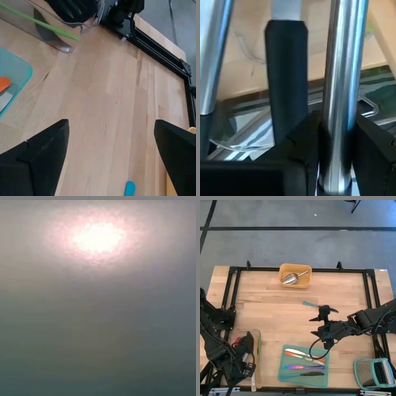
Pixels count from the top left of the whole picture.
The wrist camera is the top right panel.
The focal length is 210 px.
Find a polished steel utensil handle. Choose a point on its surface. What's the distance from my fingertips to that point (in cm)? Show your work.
Where the fingertips would meet: pixel (333, 119), depth ≈ 11.0 cm
Polished steel utensil handle: pixel (341, 61), depth ≈ 8.0 cm
Forward = object depth - fingertip depth = 8.0 - 11.0 = -3.0 cm
Right of the fingertips ≈ 0.0 cm
Down from the fingertips ≈ -2.7 cm
Distance = √(forward² + right² + down²) = √((-3.0)² + 0.0² + (-2.7)²) = 4.0 cm
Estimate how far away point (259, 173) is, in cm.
3.5
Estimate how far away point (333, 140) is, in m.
0.084
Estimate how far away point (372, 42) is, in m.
0.242
